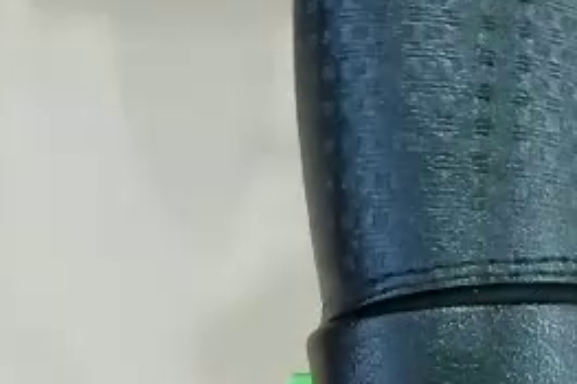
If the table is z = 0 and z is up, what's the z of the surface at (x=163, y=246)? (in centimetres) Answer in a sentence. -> Its height is 0.0 centimetres.
